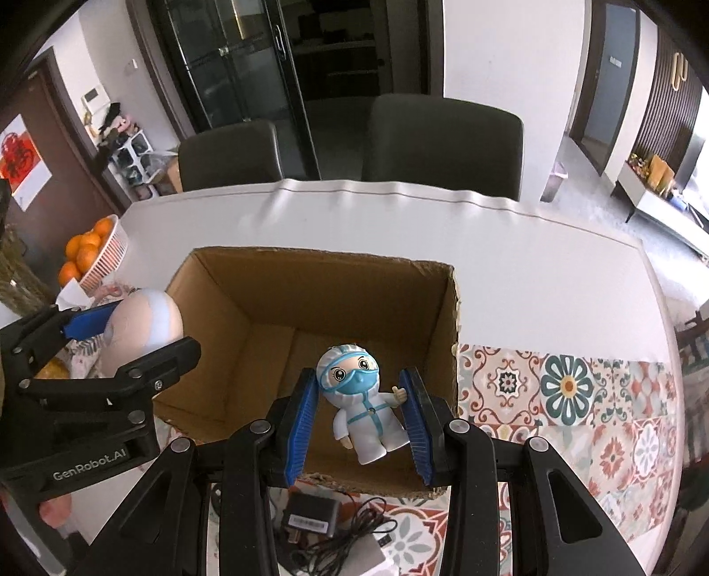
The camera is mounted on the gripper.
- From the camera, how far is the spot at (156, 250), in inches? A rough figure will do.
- 19 in
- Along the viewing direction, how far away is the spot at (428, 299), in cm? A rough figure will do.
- 21 cm
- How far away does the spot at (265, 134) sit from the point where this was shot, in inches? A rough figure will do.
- 19 in
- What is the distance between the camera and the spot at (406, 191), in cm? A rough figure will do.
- 45 cm
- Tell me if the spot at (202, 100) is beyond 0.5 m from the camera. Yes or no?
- yes
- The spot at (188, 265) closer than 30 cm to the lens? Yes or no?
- yes
